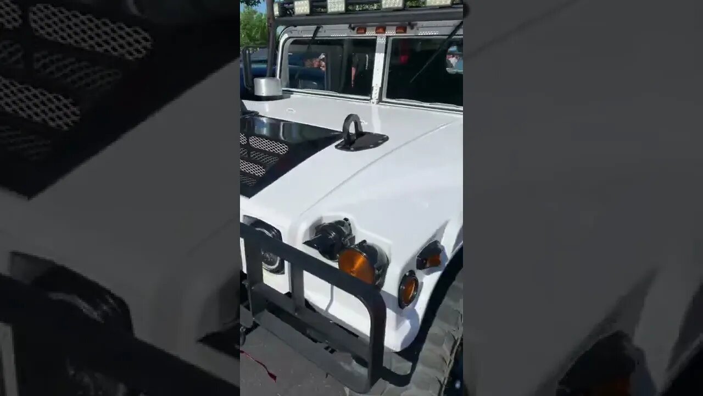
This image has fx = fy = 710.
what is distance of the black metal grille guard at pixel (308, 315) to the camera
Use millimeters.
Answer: roughly 2791mm
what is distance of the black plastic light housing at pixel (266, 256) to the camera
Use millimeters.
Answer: roughly 3009mm
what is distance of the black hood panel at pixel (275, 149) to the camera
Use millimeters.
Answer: roughly 3401mm
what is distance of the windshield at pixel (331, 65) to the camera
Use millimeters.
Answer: roughly 4476mm
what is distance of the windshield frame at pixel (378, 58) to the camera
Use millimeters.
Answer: roughly 4175mm
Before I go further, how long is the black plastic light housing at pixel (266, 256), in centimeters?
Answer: roughly 22.8cm
